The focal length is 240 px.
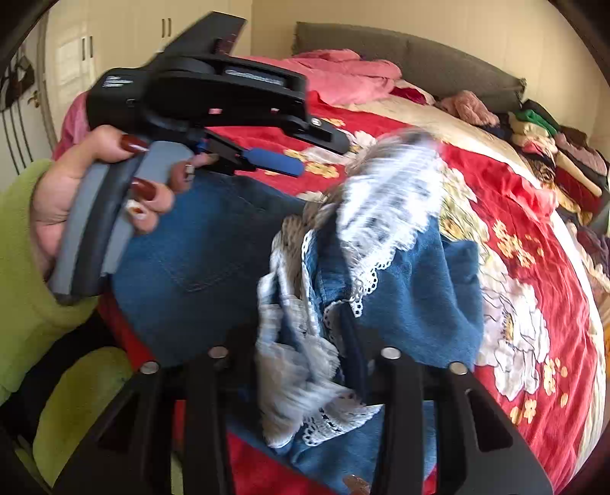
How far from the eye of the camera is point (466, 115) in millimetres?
1078

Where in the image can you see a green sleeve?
(22,267)

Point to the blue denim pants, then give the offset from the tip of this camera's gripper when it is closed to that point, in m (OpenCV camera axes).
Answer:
[214, 247], offset (-0.073, -0.039, 0.051)

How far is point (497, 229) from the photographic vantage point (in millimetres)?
261

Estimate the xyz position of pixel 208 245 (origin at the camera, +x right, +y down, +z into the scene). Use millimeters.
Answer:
(-77, -4, 181)

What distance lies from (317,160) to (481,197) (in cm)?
29.2

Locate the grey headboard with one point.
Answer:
[419, 56]

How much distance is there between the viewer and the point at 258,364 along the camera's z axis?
0.080 m

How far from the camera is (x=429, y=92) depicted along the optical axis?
1.344 metres

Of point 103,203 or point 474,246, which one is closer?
point 103,203

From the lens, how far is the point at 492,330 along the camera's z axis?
142mm

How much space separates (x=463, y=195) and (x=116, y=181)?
0.408 m

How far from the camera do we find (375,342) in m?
0.083

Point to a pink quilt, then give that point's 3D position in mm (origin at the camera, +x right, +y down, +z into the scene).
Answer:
(342, 76), at (157, -688, 727)

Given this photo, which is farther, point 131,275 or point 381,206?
point 131,275

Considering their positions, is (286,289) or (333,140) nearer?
(286,289)

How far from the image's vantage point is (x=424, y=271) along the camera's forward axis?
149 mm

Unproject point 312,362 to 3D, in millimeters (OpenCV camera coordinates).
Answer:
(4, 42, 81)

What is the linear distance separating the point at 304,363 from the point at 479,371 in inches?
5.92

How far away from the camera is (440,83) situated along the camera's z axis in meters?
1.251

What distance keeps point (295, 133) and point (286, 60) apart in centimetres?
112.3
